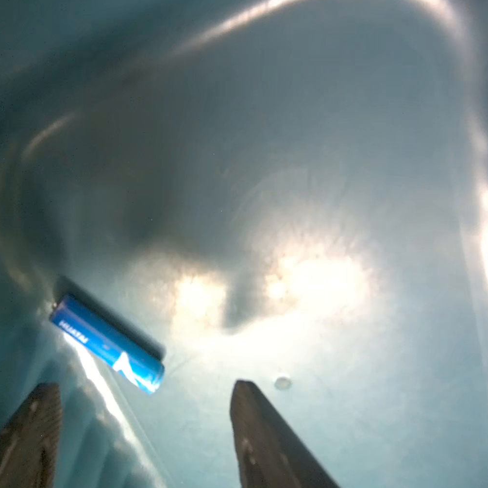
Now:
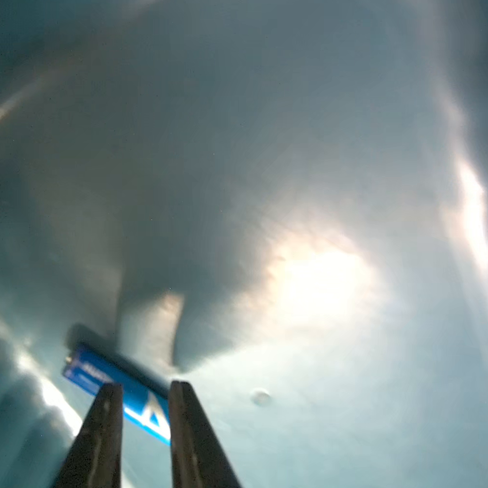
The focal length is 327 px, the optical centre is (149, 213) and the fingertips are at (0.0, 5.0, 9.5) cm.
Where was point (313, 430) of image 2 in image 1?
[326, 415]
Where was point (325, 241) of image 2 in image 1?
[352, 246]
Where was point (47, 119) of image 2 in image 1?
[104, 120]
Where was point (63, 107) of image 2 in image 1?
[120, 111]
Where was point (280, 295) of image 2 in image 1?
[306, 289]
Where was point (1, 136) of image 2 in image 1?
[67, 133]
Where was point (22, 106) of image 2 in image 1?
[84, 108]
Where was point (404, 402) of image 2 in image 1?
[409, 395]
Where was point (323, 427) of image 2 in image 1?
[335, 413]
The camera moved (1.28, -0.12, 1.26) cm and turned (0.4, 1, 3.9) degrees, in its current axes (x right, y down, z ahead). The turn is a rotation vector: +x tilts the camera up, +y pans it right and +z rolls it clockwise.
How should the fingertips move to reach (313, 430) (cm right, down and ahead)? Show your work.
Same point in image 1: (326, 415)
Lens distortion: small
Corrected for the turn = (326, 415) rotated by (-0.4, -1, -3.9) degrees = (333, 404)
Shift in y = 404 − 430 = -26 px
Pixels from centre = 404 − 213 = 191 px
Depth = (focal length × move down − pixels from centre × move ahead) / shift = (327 × (-0.12) − 191 × 1.26) / (-26) = (-39.24 − 240.66) / (-26) = -279.9 / (-26) = 10.8 cm
Right of the camera ≈ 5.5 cm
Down from the camera ≈ 6.7 cm
From the fingertips = (right, down, depth) − fingertips = (5.5, 6.7, 10.8) − (0.0, 5.0, 9.5) = (5.5, 1.7, 1.3) cm
Between the fingers? no
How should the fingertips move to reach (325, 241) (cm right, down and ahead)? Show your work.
Same point in image 1: (352, 246)
Lens distortion: small
Corrected for the turn = (352, 246) rotated by (-0.4, -1, -3.9) degrees = (346, 234)
Shift in x = 346 − 325 = 21 px
Pixels from centre = 346 − 149 = 197 px
Depth = (focal length × move right − pixels from centre × move ahead) / shift = (327 × 1.28 − 197 × 1.26) / 21 = (418.56 − 248.22) / 21 = 170.34 / 21 = 8.1 cm
Right of the camera = (x − centre x) × depth / focal length = (325 − 149) × 8.1 / 327 = 4.4 cm
Down from the camera = (y − centre y) × depth / focal length = (241 − 213) × 8.1 / 327 = 0.7 cm
From the fingertips = (right, down, depth) − fingertips = (4.4, 0.7, 8.1) − (0.0, 5.0, 9.5) = (4.4, -4.3, -1.4) cm
Between the fingers? no
